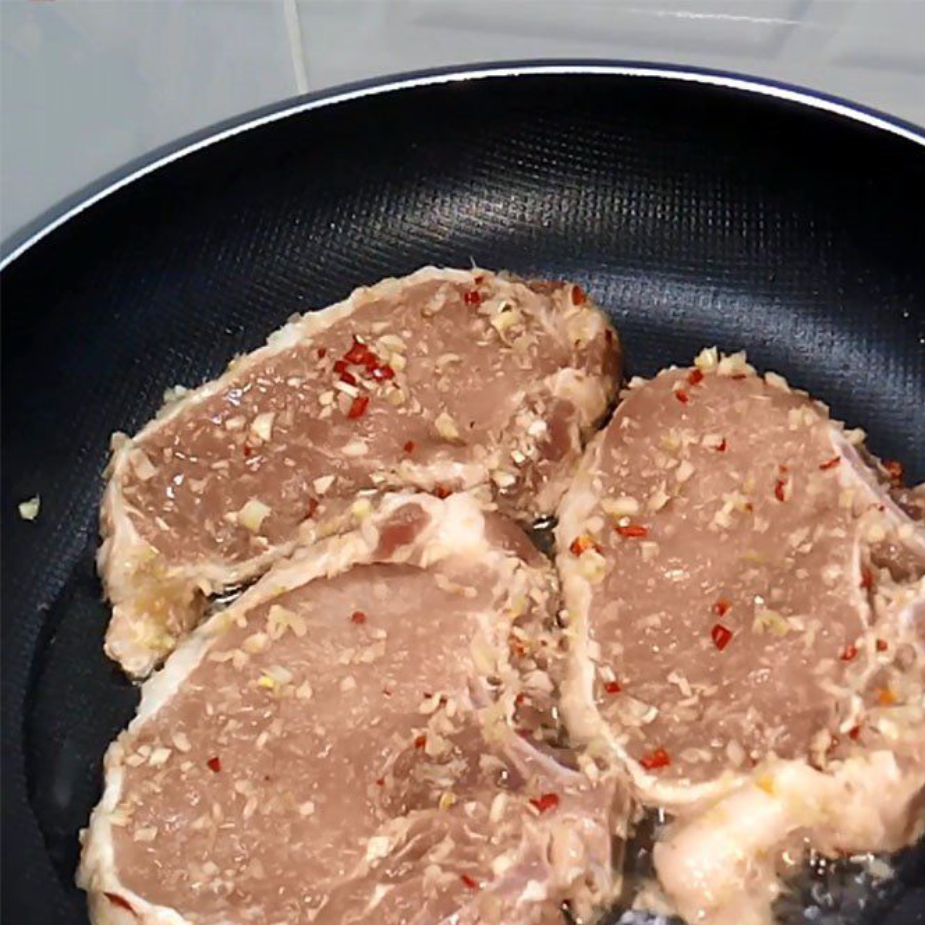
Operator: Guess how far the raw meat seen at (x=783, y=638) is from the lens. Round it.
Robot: roughly 21 in
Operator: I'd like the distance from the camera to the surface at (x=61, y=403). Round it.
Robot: roughly 24 in
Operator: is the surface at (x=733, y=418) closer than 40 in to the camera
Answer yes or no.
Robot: yes
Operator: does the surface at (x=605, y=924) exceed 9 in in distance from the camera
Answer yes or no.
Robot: yes
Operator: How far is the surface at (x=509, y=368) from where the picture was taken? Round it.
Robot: roughly 23 in
